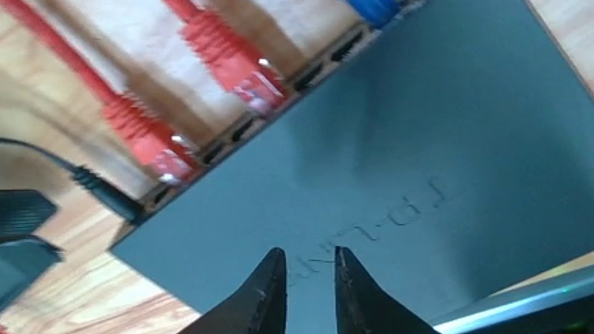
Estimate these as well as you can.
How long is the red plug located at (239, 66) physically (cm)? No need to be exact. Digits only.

3

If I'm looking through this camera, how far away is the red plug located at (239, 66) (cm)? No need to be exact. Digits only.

15

